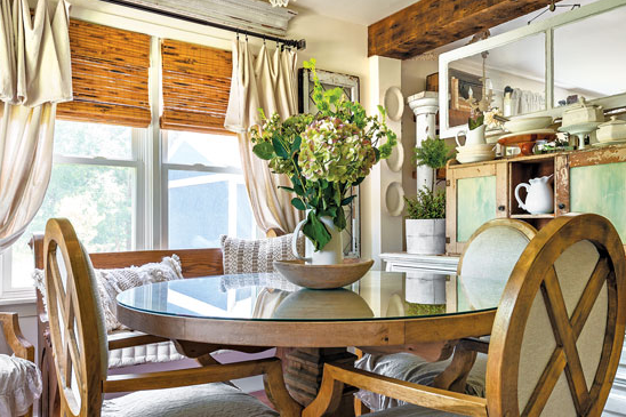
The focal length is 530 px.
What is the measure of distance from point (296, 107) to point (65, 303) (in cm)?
284

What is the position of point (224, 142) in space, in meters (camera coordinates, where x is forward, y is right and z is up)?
(3.73, -0.61, 0.45)

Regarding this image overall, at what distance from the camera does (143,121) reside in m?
3.31

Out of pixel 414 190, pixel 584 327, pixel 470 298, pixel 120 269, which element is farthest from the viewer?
pixel 414 190

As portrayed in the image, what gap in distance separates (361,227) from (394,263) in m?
0.73

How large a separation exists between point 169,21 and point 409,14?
5.68ft

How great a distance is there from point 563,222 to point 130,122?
2.82 m

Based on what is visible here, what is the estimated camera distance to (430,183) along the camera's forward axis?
4.05m

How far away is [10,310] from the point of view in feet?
9.29

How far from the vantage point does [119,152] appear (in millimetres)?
3296

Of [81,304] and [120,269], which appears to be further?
[120,269]

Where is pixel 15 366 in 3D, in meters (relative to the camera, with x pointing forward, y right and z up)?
(2.08, -1.18, -0.63)

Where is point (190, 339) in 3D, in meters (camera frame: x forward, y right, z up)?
(1.23, -0.29, -0.31)

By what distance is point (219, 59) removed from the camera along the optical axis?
364 cm

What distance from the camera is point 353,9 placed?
408 cm

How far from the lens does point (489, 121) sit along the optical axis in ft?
11.4

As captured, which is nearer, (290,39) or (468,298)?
(468,298)

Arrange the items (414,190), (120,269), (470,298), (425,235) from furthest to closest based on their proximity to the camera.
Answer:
(414,190), (425,235), (120,269), (470,298)

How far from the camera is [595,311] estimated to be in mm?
1099

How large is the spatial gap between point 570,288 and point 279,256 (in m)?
2.48

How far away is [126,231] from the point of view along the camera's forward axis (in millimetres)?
3282

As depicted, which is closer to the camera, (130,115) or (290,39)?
(130,115)

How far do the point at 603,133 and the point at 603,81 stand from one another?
1.39 feet
